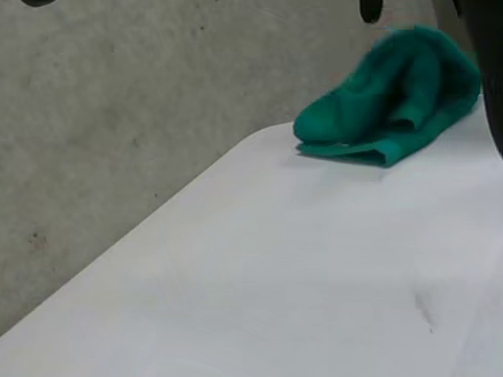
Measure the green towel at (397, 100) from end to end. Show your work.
Real size: about 19.5 cm
Endpoints: (336, 156), (456, 47)
Size in the image = sqrt((456 - 336)^2 + (156 - 47)^2) = 162 px
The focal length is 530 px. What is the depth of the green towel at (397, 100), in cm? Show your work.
Distance from the camera = focal length * real size / size in the image = 530 * 19.5 / 162 = 63.8 cm
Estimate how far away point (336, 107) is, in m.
0.680
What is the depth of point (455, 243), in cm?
40.1
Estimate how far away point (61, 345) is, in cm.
53.8
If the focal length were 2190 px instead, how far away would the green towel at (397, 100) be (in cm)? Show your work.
Distance from the camera = focal length * real size / size in the image = 2190 * 19.5 / 162 = 263.6 cm
